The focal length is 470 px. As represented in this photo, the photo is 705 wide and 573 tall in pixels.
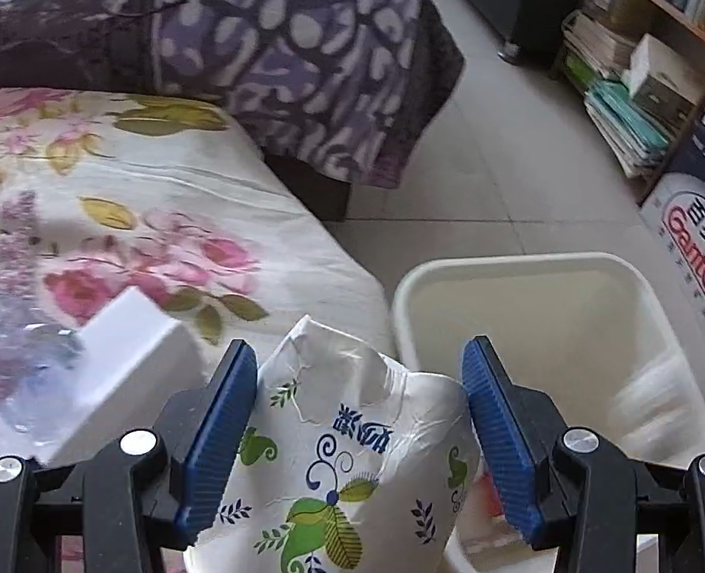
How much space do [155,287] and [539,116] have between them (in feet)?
3.144

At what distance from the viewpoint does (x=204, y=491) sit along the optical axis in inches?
2.94

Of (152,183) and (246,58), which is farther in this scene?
(246,58)

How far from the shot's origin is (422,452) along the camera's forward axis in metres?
0.098

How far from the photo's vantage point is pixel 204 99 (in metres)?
0.446

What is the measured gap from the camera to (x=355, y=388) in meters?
0.111

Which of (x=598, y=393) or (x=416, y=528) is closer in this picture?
(x=416, y=528)

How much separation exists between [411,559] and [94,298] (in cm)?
25.1

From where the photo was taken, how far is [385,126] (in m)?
0.492

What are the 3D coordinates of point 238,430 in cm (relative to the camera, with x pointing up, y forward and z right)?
(-3.2, 9.9, -2.5)

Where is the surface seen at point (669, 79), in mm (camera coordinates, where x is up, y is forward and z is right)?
(376, 690, 606)

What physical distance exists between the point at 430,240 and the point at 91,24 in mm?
538

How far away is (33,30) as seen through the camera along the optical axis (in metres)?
0.362

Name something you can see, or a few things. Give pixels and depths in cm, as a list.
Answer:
- white box (117,379): 20.6 cm
- crumpled paper cup (340,487): 9.7 cm

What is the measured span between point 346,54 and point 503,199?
0.449 meters

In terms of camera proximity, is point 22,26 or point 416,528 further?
point 22,26

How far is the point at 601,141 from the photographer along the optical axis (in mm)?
946

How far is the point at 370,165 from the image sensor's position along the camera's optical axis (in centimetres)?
50.3
